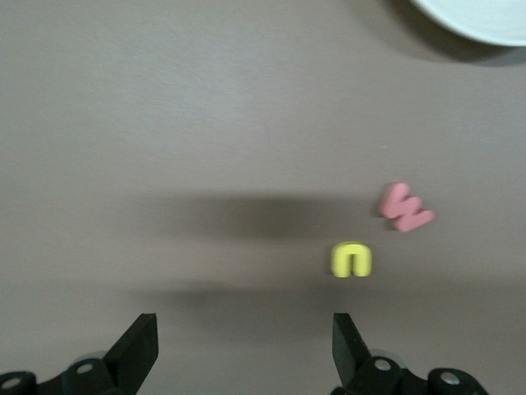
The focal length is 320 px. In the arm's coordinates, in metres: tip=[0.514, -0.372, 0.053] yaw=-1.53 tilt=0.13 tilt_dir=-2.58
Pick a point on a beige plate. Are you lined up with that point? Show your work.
Beige plate: at (485, 20)
Going straight down, the gripper lands at: (245, 272)
Gap right in the image ≈ 0.148 m
Gap up in the image ≈ 0.157 m
Image right, in the arm's axes = (cos(yaw), sin(yaw)) = (cos(-1.53), sin(-1.53)) = (0.041, -0.999)
Image up, in the arm's axes = (-sin(yaw), cos(yaw)) = (0.999, 0.041)
Move = gap right * image right + gap up * image up = 0.148 * (0.041, -0.999) + 0.157 * (0.999, 0.041) = (0.163, -0.141) m
Target = tip + move = (0.514, -0.372) + (0.163, -0.141) = (0.677, -0.513) m
Distance to move = sqrt(0.163^2 + (-0.141)^2) = 0.216 m
Lined up (within 0.02 m)? 0.216 >= 0.02, so no
